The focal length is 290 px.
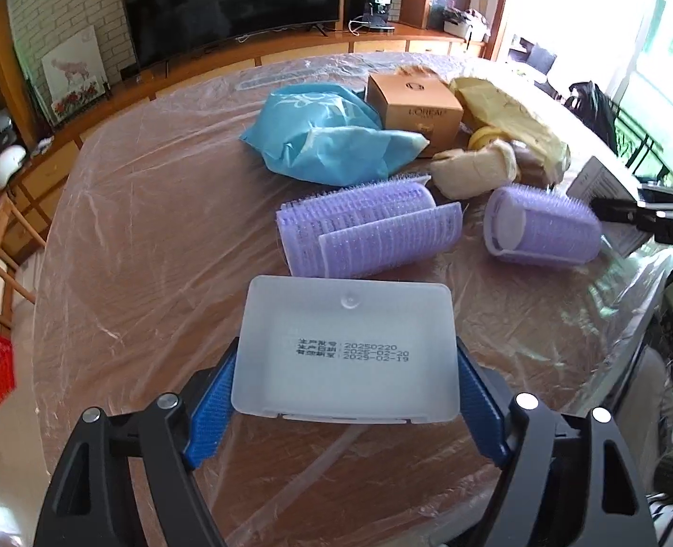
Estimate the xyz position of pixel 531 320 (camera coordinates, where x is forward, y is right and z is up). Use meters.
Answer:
(0.135, 0.108, -0.026)

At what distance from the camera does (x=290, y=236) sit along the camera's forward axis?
0.116m

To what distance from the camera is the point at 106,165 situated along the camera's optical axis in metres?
0.202

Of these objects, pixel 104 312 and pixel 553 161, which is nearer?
pixel 104 312

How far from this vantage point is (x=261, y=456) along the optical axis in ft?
0.332

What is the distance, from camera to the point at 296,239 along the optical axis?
0.116 metres

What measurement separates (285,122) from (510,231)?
0.135 m

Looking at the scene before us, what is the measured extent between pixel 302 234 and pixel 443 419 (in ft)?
0.291

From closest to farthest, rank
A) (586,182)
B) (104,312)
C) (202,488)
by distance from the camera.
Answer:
1. (202,488)
2. (104,312)
3. (586,182)

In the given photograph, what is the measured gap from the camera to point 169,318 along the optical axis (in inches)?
5.16

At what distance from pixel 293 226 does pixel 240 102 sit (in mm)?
214

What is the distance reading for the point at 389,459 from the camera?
0.336 ft

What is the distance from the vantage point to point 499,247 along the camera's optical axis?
0.144 m

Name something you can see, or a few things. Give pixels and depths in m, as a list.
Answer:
- purple rollers (367, 231): 0.120 m
- worktop (149, 226): 0.162 m
- translucent plastic case (348, 350): 0.103 m

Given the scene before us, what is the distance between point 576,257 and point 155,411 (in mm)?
215

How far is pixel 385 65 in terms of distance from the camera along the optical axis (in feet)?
1.013

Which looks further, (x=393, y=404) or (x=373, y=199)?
(x=373, y=199)

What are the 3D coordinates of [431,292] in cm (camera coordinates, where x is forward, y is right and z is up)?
(11.4, 3.8, -0.8)
